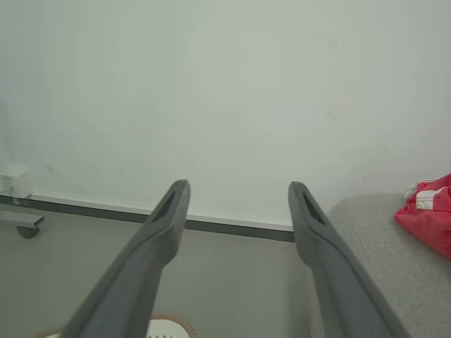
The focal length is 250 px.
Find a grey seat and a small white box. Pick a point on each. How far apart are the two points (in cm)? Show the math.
Grey seat: pixel (429, 285), depth ~ 27.6 cm
Small white box: pixel (14, 177), depth ~ 84.9 cm
Gap across the image ~ 100.2 cm
Depth gap = 84.9 - 27.6 = 57.3 cm
Straight-line distance = sqrt(gap across the image**2 + depth gap**2) = sqrt(100.2**2 + 57.3**2) = 115.4 cm
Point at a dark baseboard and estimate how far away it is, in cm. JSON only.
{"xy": [278, 235], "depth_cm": 82.9}
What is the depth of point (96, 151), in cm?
80.3
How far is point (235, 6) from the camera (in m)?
0.58
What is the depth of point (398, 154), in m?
0.66
